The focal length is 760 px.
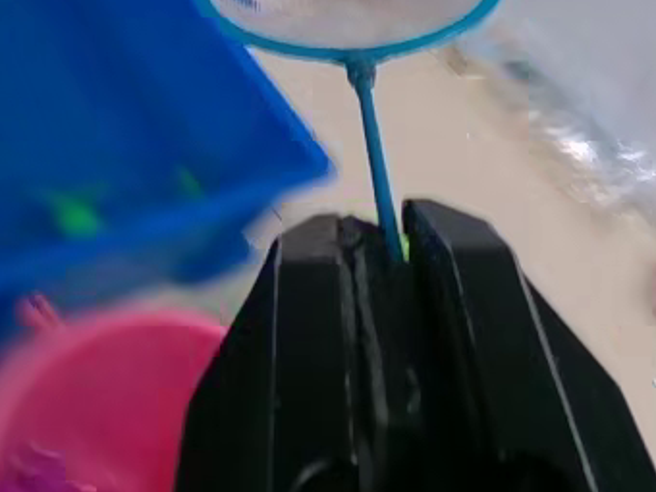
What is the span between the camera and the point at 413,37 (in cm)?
17.3

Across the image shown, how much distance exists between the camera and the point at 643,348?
0.604 m

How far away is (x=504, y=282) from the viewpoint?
0.071 m

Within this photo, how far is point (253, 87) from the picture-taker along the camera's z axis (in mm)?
354

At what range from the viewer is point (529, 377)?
6.3 centimetres

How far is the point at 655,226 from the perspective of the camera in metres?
0.742

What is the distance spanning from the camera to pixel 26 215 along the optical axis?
327mm

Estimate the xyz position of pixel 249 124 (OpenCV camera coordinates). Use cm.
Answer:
(-3.7, -5.8, 36.1)

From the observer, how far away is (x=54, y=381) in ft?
0.761

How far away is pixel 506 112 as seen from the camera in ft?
2.330

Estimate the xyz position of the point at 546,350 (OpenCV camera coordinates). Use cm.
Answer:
(1.9, 0.9, 6.6)

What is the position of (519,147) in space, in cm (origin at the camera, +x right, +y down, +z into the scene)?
(17.6, -9.0, 68.6)

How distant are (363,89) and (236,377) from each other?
0.421 ft
